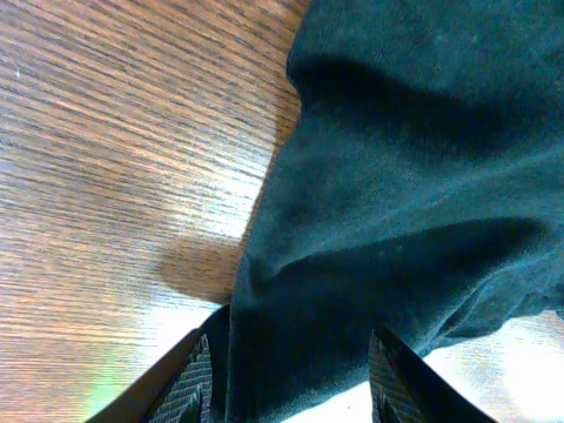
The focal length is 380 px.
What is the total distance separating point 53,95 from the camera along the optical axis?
0.071 m

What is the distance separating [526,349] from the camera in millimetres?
214

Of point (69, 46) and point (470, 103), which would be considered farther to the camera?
point (470, 103)

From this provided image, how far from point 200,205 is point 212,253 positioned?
18 mm

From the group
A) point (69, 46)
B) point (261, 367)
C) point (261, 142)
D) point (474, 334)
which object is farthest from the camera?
point (474, 334)

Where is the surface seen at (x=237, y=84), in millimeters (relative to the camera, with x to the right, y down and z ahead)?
(-9, -25, 76)

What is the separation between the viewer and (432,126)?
88 millimetres

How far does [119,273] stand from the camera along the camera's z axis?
10.4 cm

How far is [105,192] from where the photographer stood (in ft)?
0.283

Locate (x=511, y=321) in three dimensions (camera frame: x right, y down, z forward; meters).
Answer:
(0.112, 0.054, 0.181)

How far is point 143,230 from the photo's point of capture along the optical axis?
0.315 ft

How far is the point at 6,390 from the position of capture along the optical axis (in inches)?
5.04

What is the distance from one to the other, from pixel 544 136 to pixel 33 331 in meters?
0.150

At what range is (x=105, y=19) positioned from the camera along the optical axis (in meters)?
0.064

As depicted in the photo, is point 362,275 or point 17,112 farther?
point 362,275

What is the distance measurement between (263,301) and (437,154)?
0.213 ft

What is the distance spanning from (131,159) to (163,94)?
1.7 cm
